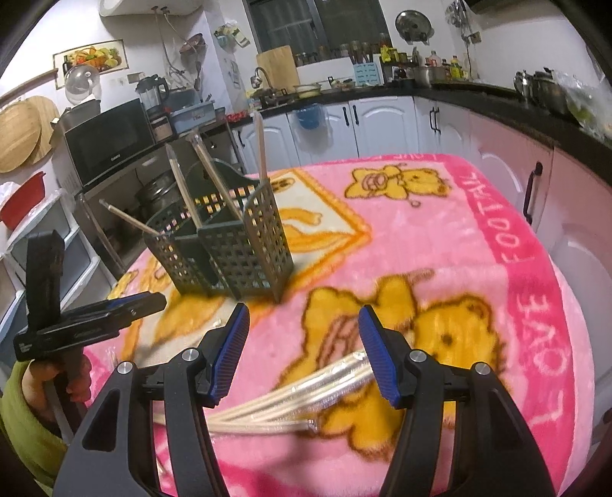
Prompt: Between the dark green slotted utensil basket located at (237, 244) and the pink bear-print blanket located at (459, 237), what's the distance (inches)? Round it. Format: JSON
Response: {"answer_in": 11}

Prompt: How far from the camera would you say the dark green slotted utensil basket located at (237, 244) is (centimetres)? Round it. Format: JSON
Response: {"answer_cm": 23}

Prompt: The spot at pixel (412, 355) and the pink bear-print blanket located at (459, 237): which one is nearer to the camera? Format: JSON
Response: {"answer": "spot at pixel (412, 355)"}

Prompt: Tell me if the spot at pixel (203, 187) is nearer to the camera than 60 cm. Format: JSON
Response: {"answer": true}

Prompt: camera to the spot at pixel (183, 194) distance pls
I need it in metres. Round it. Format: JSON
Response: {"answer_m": 0.27}

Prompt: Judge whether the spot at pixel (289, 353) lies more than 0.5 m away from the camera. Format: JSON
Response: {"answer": false}

